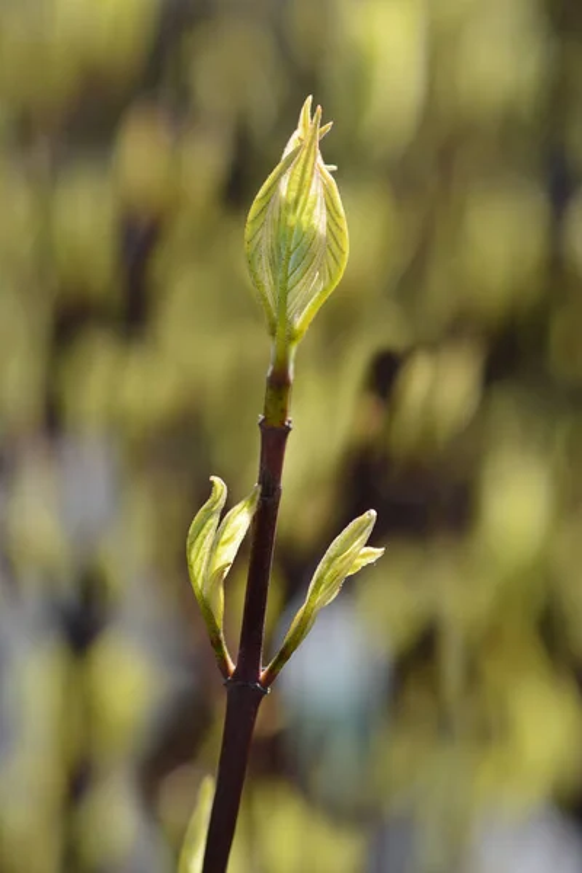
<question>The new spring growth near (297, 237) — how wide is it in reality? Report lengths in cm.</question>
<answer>1.3 centimeters</answer>
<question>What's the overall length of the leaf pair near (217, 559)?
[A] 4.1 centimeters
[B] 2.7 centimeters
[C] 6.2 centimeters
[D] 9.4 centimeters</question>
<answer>B</answer>
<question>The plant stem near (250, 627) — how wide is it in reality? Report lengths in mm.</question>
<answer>3 millimeters</answer>
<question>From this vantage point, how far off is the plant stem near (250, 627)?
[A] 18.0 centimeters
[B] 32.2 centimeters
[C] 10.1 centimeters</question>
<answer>A</answer>
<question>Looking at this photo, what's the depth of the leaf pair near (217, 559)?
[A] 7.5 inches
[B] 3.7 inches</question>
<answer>A</answer>
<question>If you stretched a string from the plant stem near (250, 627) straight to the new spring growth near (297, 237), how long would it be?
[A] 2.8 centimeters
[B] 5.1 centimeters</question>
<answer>B</answer>
